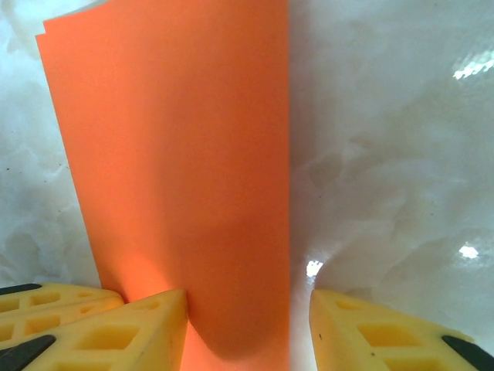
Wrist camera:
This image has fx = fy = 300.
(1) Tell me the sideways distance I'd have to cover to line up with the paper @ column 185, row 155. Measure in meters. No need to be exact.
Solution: Roughly 0.02 m left for the paper.
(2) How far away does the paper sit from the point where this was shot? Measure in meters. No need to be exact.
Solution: 0.09 m.
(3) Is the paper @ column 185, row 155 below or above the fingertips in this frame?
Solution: The paper @ column 185, row 155 appears above the fingertips in the frame.
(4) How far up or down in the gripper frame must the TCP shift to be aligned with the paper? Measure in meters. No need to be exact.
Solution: About 0.04 m up.
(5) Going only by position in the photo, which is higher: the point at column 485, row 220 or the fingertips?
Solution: The point at column 485, row 220 is higher in the photo.
